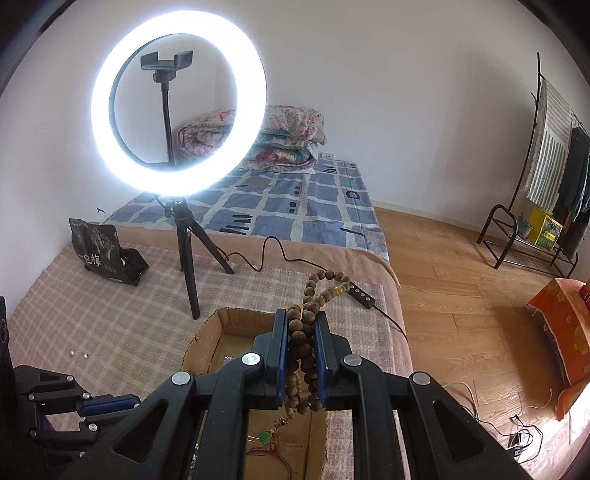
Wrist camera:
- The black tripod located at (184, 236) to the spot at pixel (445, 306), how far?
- approximately 40.8 inches
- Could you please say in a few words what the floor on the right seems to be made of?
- Light brown wood, or wood-look planks
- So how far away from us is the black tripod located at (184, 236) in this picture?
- approximately 13.2 inches
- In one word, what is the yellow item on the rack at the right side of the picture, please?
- Box
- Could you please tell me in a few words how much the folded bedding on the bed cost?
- Can't tell from the photo.
